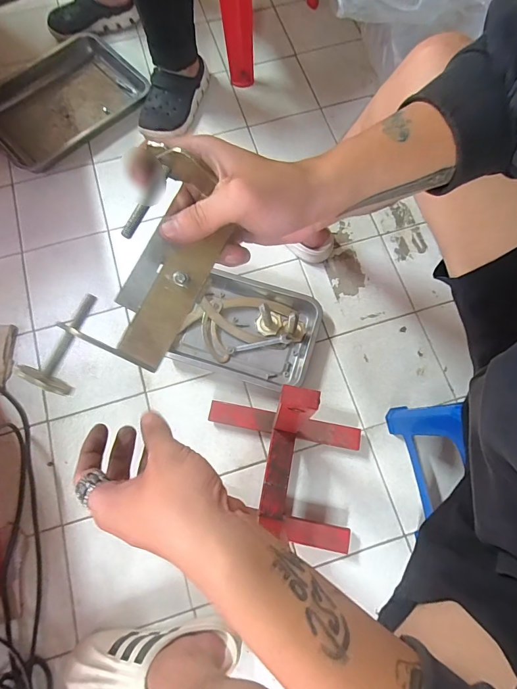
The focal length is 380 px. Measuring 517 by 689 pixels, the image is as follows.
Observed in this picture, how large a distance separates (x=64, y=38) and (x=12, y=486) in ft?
4.383

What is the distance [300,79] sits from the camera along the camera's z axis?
111.3 cm

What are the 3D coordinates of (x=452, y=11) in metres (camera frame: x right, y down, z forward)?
(0.445, -0.765, 0.868)

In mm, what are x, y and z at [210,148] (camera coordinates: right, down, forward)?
(-31, -129, 248)

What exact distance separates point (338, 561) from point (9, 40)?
183.9 cm

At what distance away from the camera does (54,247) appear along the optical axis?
0.941 metres

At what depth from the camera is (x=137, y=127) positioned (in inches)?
39.74

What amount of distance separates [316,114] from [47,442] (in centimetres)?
105.2

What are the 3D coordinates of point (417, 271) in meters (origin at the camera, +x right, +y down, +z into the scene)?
(0.367, -0.168, 0.874)

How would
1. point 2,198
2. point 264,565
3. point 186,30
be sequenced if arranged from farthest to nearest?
point 2,198
point 186,30
point 264,565

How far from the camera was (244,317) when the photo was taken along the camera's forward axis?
836 mm

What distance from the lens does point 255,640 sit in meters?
0.191

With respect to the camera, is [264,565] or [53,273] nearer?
[264,565]

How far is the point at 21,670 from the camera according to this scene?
656mm

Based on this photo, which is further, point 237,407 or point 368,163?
point 237,407

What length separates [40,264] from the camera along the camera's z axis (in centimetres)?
92.8

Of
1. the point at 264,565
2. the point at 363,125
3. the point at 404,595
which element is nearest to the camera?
the point at 264,565

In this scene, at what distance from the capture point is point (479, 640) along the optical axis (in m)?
0.279

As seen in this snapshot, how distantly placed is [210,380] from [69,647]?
0.543 meters

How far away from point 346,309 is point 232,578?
2.324ft

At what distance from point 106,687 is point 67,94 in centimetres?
141.4

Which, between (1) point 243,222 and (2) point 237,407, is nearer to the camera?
(1) point 243,222

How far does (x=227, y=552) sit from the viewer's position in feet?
0.654
